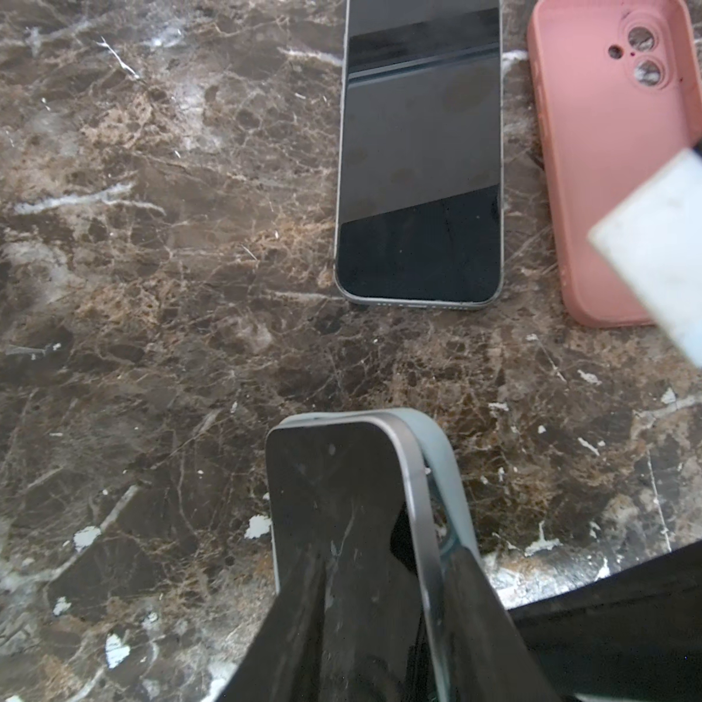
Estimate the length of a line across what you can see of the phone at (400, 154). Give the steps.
Actual size ≈ 7.1 cm
Edge pixels: (340, 154), (501, 154)
Apparent size = 501 − 340 = 161 px
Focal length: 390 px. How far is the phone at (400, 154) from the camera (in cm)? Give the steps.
Distance = focal length × actual size ÷ apparent size = 390 × 7.1 ÷ 161 = 17.2 cm
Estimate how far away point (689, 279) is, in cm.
6.5
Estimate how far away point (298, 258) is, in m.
0.17
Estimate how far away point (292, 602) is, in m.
0.08
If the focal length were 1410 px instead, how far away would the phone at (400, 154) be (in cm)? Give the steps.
Distance = focal length × actual size ÷ apparent size = 1410 × 7.1 ÷ 161 = 62.2 cm
